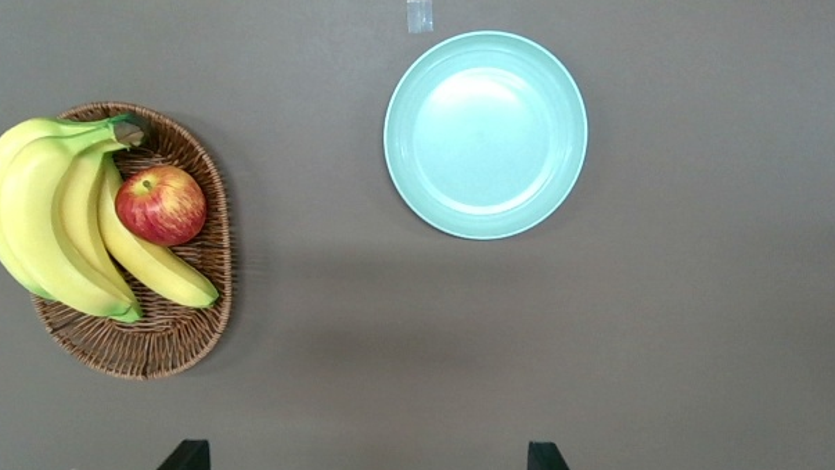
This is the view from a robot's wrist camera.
- Pushing the red apple leftward: does that bring it nearer the image centre?
[A] no
[B] yes
- [A]
- Pulling the red apple to centre it in the picture: is the trailing edge its right or left side?
[A] right
[B] left
- [B]
